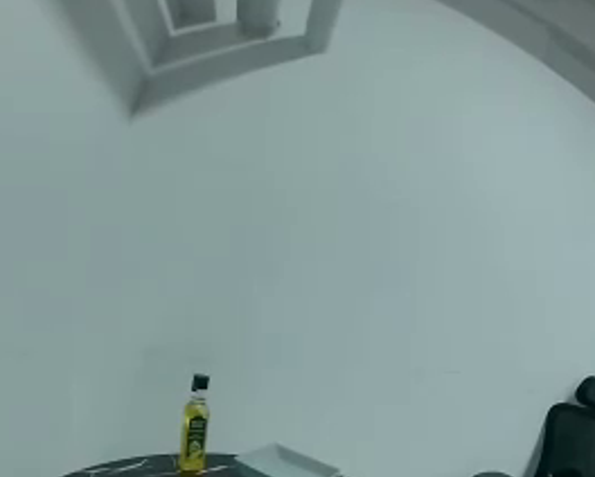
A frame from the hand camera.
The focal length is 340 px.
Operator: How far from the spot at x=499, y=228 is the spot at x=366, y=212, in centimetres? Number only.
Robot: 54.3
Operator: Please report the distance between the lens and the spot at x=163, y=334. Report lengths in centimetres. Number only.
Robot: 103.9
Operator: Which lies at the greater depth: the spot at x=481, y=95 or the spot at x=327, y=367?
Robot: spot at x=481, y=95
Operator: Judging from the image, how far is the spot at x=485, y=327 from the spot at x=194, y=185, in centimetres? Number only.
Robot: 111.9
